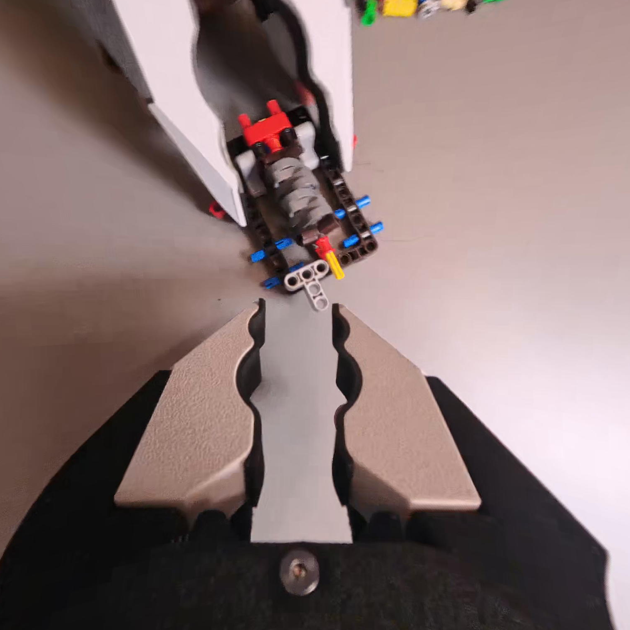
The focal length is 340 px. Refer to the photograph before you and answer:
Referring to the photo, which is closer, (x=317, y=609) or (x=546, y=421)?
(x=317, y=609)

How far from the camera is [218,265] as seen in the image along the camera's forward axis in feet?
0.616

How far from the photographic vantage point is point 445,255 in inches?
7.75

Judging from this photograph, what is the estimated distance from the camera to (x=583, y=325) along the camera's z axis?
197 millimetres

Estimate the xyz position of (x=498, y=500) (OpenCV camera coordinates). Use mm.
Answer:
(34, 35, 62)

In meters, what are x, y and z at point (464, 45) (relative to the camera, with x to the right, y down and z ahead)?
(0.086, -0.155, 0.210)

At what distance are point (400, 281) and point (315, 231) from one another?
0.060 m

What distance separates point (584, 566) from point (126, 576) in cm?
7.1

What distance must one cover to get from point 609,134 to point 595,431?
0.563 feet

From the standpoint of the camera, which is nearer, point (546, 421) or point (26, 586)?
point (26, 586)

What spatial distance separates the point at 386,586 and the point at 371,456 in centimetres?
2.5

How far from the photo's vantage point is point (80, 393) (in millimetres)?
175

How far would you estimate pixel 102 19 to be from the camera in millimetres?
120

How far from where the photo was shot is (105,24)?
0.397 ft

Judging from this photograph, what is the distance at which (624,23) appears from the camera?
217mm

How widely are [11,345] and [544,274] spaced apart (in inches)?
11.81

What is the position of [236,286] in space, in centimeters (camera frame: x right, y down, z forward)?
(-4.5, -1.5, 18.7)

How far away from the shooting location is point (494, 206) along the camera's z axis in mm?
201

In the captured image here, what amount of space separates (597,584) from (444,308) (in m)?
0.152

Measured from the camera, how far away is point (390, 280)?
0.193 m
